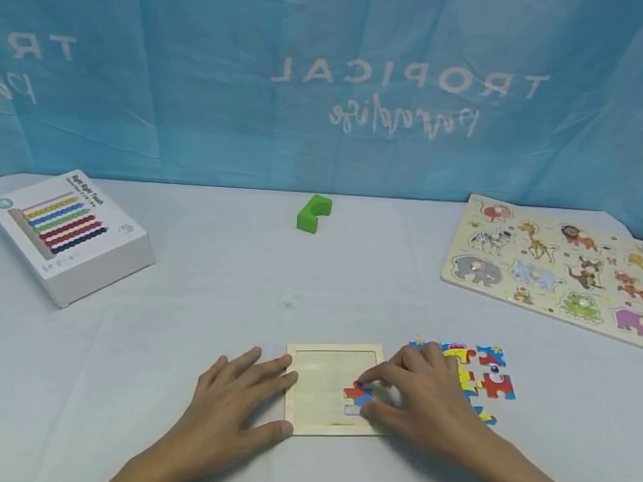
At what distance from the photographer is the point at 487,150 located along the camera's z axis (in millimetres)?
709

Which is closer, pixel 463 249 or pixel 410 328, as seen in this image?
pixel 410 328

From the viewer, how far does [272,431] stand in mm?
448

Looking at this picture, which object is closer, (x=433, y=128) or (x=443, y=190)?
(x=433, y=128)

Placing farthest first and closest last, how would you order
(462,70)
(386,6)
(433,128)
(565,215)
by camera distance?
(565,215)
(433,128)
(462,70)
(386,6)

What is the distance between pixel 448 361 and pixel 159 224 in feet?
1.419

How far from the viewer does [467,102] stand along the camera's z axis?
641 mm

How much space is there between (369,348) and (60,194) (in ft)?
1.503

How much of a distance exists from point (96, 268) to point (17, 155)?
32.6 cm

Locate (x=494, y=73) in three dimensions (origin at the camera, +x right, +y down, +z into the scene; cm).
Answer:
(22.9, -24.7, 60.7)

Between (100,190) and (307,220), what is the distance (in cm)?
29.1

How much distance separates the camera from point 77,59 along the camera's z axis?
603 millimetres

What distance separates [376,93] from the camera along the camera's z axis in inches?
25.43

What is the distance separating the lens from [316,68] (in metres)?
0.606

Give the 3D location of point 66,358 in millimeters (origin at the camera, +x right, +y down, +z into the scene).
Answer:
(-267, 137, 495)

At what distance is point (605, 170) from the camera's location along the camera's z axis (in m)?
0.728

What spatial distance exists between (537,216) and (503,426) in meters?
0.401

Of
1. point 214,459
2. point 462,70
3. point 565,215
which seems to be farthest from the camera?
point 565,215

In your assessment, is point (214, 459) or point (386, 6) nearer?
point (214, 459)

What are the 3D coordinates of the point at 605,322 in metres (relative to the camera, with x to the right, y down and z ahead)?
(0.360, 0.115, 0.599)

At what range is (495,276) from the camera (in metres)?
0.641

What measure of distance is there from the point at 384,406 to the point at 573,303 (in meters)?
0.323

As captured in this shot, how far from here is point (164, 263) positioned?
60.9 centimetres
